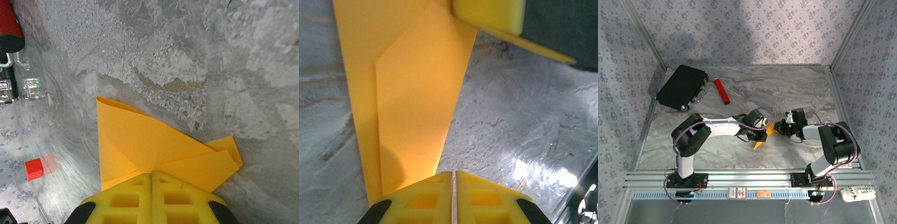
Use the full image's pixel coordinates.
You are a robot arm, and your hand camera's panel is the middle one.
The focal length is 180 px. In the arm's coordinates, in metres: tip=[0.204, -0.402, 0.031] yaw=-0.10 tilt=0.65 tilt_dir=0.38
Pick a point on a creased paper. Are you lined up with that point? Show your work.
Creased paper: at (416, 93)
Where the gripper would land if it went straight down: (438, 169)
Error right in the image ≈ -0.013 m
Error up in the image ≈ 0.044 m
Image right, in the arm's axes = (cos(yaw), sin(yaw)) = (cos(-0.10), sin(-0.10)) = (0.995, -0.100)
Image up, in the arm's axes = (-sin(yaw), cos(yaw)) = (0.100, 0.995)
Move = error right × image right + error up × image up = -0.013 × (0.995, -0.100) + 0.044 × (0.100, 0.995) = (-0.009, 0.045) m
Goal = tip + move = (0.204, -0.402) + (-0.009, 0.045) = (0.195, -0.357) m
Distance to move = √((-0.009)² + 0.045²) = 0.046 m
Lined up (within 0.02 m)? 0.046 ≥ 0.02, so no
